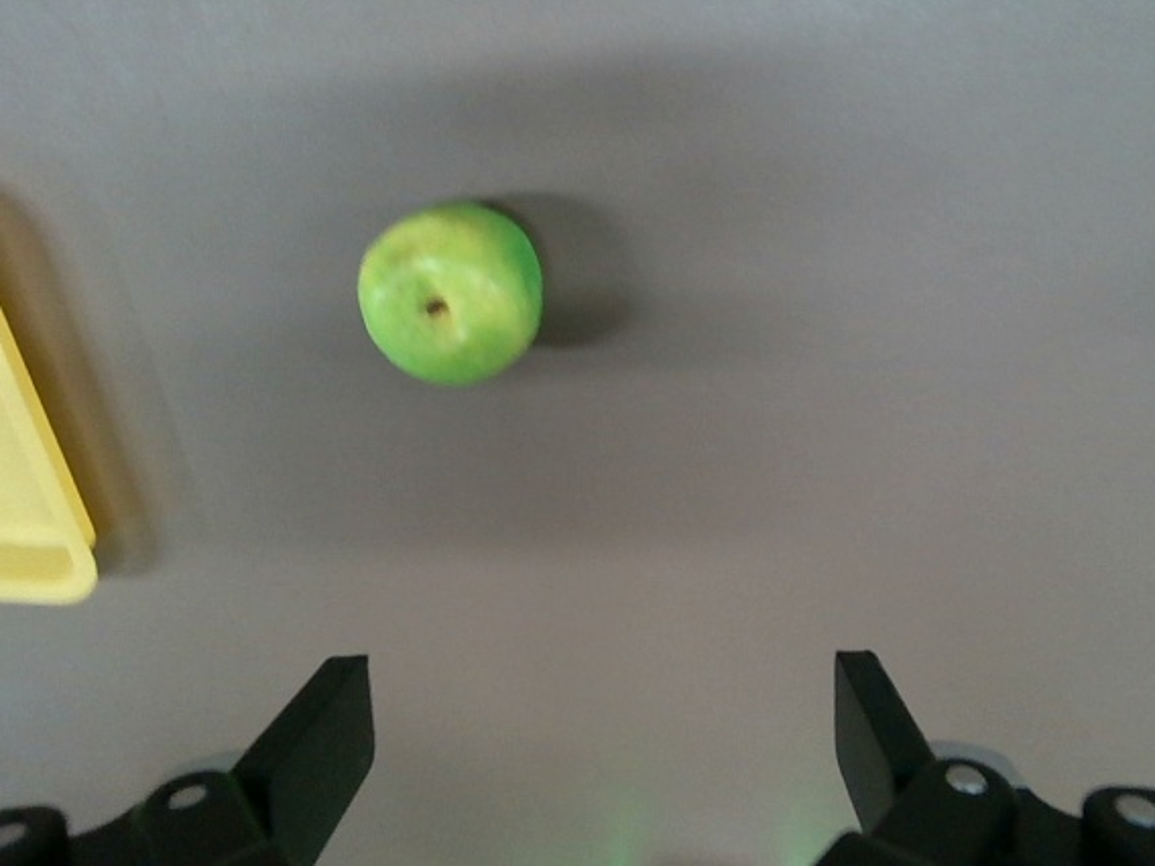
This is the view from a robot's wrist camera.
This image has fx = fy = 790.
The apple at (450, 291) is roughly eight centimetres across.
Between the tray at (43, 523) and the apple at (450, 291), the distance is thirty-seven centimetres.
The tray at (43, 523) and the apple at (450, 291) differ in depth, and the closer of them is the apple.
